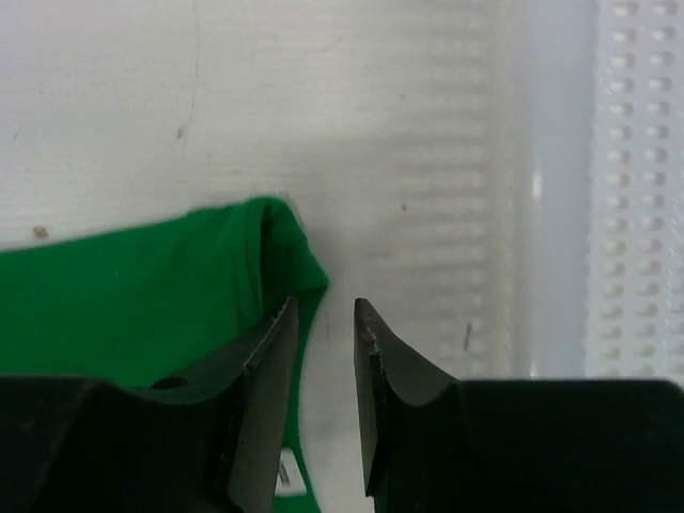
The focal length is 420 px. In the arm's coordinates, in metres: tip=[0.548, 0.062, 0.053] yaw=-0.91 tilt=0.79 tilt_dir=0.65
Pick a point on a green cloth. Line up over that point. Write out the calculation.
Green cloth: pixel (126, 305)
Going straight down, the gripper lands at: (326, 293)
Offset right in the image: about -0.081 m
Offset up in the image: about -0.004 m
Image right, in the arm's axes = (cos(yaw), sin(yaw)) = (cos(-0.91), sin(-0.91)) = (0.614, -0.790)
Image up, in the arm's axes = (-sin(yaw), cos(yaw)) = (0.790, 0.614)
Move = offset right * image right + offset up * image up = -0.081 * (0.614, -0.790) + (-0.004) * (0.790, 0.614) = (-0.053, 0.062) m
New position = tip + move = (0.548, 0.062) + (-0.053, 0.062) = (0.495, 0.124) m
Distance to move = sqrt((-0.053)^2 + 0.062^2) = 0.082 m
Lined up before moving (within 0.02 m)? 0.082 >= 0.02, so no
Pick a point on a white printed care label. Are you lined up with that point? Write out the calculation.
White printed care label: pixel (291, 483)
Going straight down, the gripper lands at: (326, 293)
Offset right in the image: about -0.015 m
Offset up in the image: about -0.090 m
Image right, in the arm's axes = (cos(yaw), sin(yaw)) = (cos(-0.91), sin(-0.91)) = (0.614, -0.790)
Image up, in the arm's axes = (-sin(yaw), cos(yaw)) = (0.790, 0.614)
Move = offset right * image right + offset up * image up = -0.015 * (0.614, -0.790) + (-0.090) * (0.790, 0.614) = (-0.080, -0.043) m
New position = tip + move = (0.548, 0.062) + (-0.080, -0.043) = (0.468, 0.019) m
Distance to move = sqrt((-0.080)^2 + (-0.043)^2) = 0.091 m
Lined up (within 0.02 m)? 0.091 >= 0.02, so no
